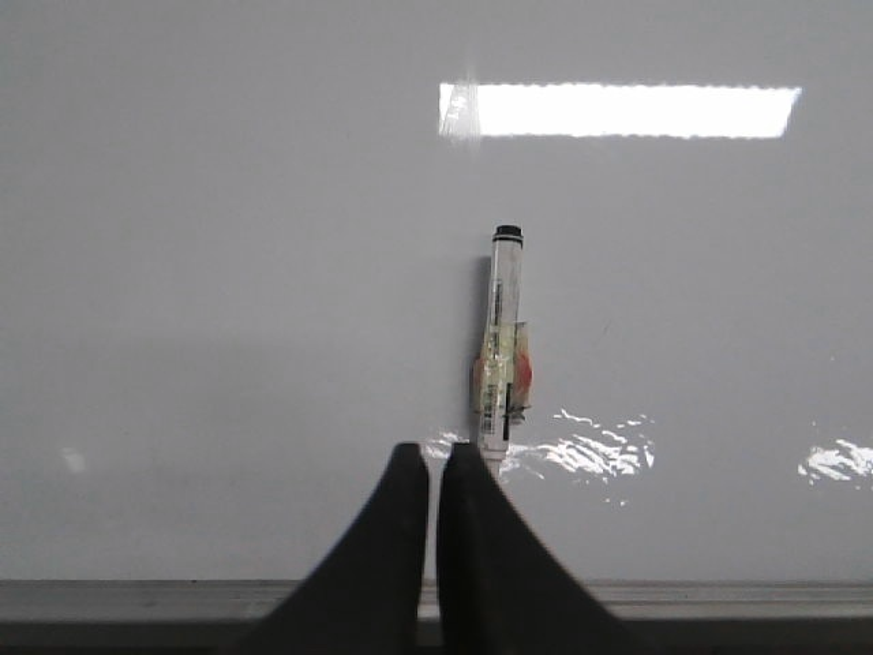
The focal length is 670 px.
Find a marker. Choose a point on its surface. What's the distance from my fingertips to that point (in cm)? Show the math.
Where the fingertips would meet: at (435, 491), depth ≈ 11.6 cm
Marker: at (501, 341), depth ≈ 32.6 cm
Forward = object depth - fingertip depth = 32.6 - 11.6 = 21.0 cm
Right of the fingertips ≈ 3.1 cm
Down from the fingertips ≈ -1.3 cm
Distance = √(forward² + right² + down²) = √(21.0² + 3.1² + (-1.3)²) = 21.3 cm
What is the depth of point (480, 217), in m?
0.36
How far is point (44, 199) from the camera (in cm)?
34.7
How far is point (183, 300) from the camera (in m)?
0.34
